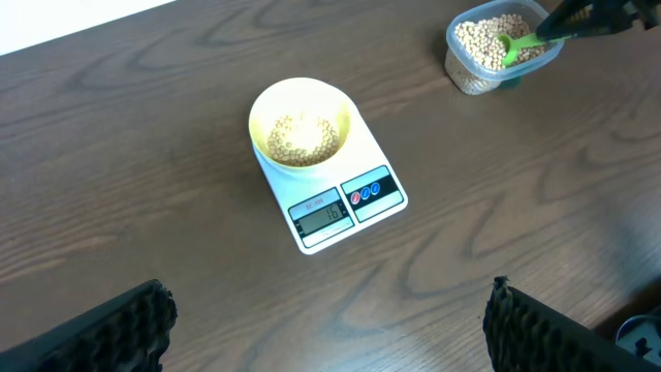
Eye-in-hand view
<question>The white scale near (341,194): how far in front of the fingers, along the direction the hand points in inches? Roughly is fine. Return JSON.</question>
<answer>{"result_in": 12}</answer>
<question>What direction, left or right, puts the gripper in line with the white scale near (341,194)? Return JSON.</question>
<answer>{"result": "right"}</answer>
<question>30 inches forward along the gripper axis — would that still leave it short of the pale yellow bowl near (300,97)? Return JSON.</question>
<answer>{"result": false}</answer>
